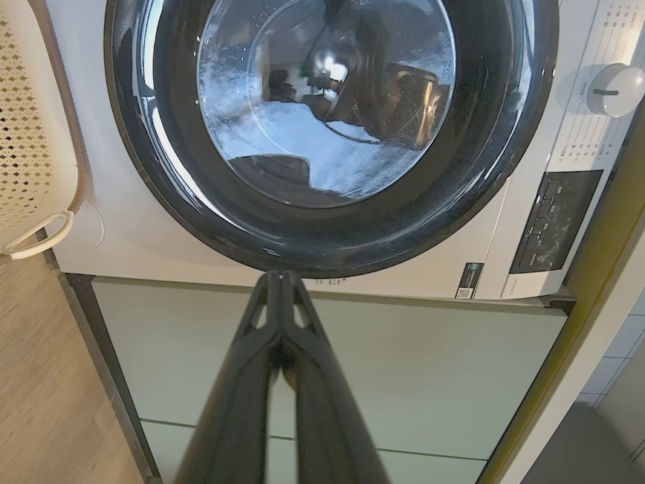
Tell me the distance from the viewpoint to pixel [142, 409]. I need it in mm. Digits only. 798
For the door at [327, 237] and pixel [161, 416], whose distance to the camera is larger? pixel [161, 416]
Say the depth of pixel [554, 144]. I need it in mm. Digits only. 447
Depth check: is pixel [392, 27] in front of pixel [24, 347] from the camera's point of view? Yes.
